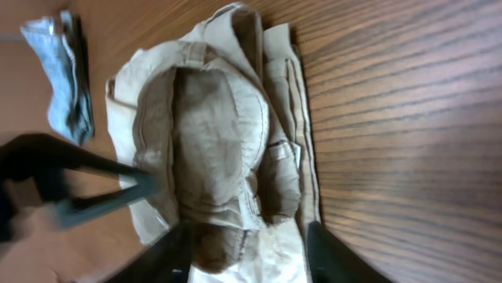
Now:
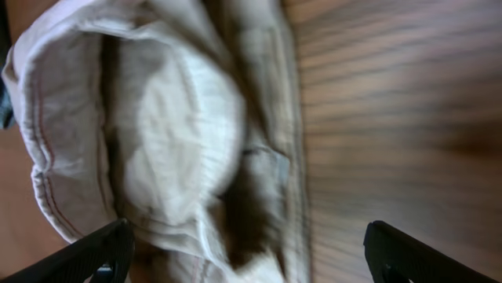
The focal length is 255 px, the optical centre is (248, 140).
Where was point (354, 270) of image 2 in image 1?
[355, 230]
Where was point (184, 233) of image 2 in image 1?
[228, 209]
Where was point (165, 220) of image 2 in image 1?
[213, 202]
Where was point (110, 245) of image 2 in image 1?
on the gripper
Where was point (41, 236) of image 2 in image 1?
[98, 241]
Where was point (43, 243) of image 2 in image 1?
[99, 247]
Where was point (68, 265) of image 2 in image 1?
on the gripper
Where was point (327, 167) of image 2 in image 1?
[329, 153]
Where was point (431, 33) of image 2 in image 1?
[388, 57]
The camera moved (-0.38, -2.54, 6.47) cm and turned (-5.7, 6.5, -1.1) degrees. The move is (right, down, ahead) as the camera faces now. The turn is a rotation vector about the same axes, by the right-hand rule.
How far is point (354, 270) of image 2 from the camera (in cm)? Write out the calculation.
In image 1: (355, 230)
Lens distortion: small
With the camera's turn undone = (355, 230) rotated by (5.7, -6.5, 1.1) degrees = (318, 201)
Disparity in y = 201 - 270 = -69 px
Pixels from centre = 201 - 140 = 61 px
Depth = (focal length × move down - pixels from centre × move ahead) / disparity = (255 × (-2.54) - 61 × 6.47) / (-69) = (-647.7 - 394.67) / (-69) = -1042.37 / (-69) = 15.1 cm
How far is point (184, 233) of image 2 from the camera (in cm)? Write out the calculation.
In image 1: (228, 209)
Lens distortion: small
With the camera's turn undone = (228, 209) rotated by (5.7, -6.5, 1.1) degrees = (198, 183)
Disparity in y = 183 - 233 = -50 px
Pixels from centre = 183 - 140 = 43 px
Depth = (focal length × move down - pixels from centre × move ahead) / disparity = (255 × (-2.54) - 43 × 6.47) / (-50) = (-647.7 - 278.21) / (-50) = -925.91 / (-50) = 18.5 cm
